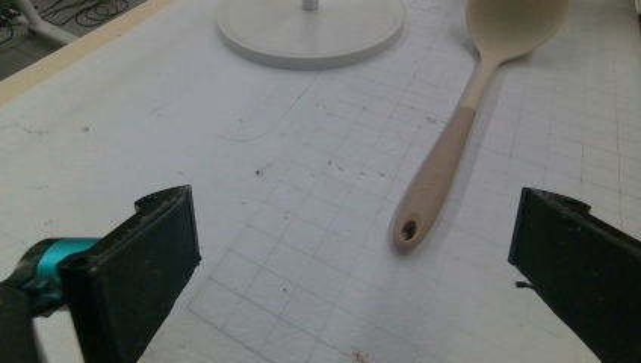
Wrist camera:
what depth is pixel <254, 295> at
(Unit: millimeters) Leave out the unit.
182
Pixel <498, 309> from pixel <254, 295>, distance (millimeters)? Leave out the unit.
133
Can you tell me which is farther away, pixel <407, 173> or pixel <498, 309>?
pixel <407, 173>
